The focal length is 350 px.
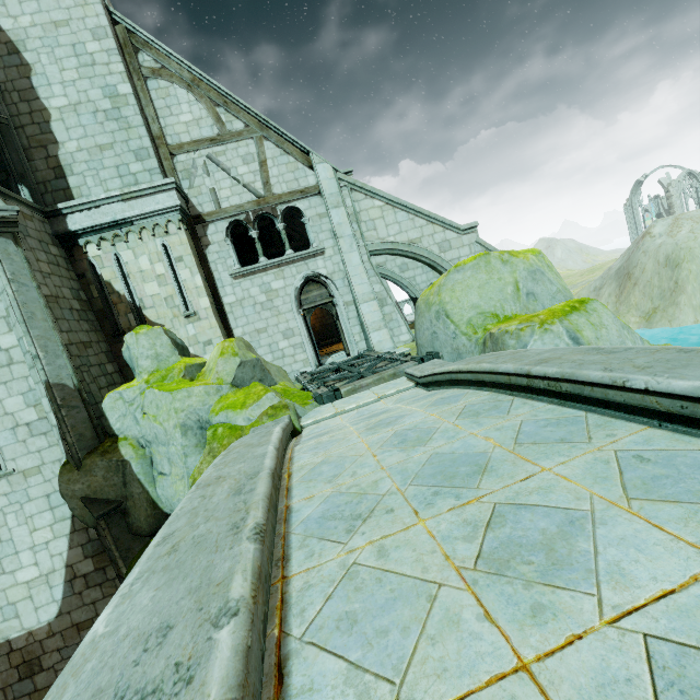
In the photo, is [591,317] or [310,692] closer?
[310,692]

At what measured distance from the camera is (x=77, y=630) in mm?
7836

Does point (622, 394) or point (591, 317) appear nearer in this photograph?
point (622, 394)

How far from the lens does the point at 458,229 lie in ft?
44.0

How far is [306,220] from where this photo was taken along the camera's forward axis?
12555 mm

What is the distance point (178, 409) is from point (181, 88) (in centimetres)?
1118

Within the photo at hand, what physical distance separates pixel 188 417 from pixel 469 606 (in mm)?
6620

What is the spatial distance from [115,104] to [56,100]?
63.3 inches

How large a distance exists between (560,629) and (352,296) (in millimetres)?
12128

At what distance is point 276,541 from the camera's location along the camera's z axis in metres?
2.32

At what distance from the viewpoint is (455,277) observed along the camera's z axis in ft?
26.2

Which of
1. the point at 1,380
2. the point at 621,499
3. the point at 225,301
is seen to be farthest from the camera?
the point at 225,301

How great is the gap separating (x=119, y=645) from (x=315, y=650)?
0.74 metres

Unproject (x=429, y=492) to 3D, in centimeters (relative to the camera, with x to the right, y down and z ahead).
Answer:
(53, 95, 233)

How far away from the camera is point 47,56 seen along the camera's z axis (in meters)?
10.4

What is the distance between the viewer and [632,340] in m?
6.38

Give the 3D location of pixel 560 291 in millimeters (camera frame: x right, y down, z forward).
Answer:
(4542, -1262, 7551)

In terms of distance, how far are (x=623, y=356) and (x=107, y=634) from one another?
3540 mm

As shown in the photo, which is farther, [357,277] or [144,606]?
[357,277]

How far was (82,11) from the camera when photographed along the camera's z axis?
1050 cm

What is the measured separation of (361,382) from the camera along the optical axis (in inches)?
304

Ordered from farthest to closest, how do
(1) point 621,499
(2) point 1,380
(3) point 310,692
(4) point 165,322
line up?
(4) point 165,322 > (2) point 1,380 > (1) point 621,499 > (3) point 310,692

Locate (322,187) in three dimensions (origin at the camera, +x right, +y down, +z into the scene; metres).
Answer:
(-0.99, -5.75, 12.40)
